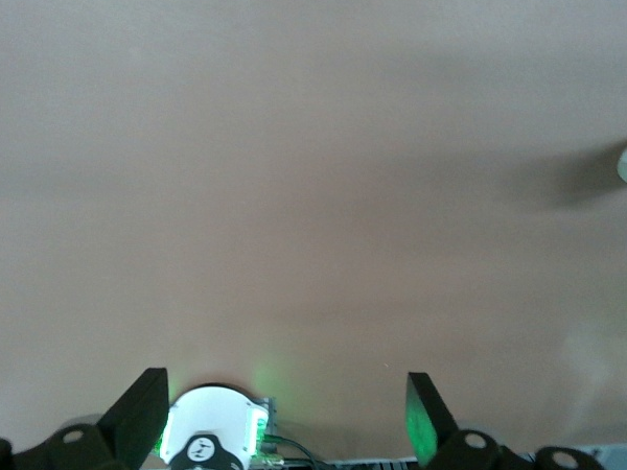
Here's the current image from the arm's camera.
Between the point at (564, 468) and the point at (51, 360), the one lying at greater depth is the point at (51, 360).
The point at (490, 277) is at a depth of 0.636 m.
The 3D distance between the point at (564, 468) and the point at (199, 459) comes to 0.622 m.
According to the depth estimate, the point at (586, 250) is 0.623 m from the camera.
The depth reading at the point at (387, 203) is 0.560 m.
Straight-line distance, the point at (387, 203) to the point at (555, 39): 0.275 m.
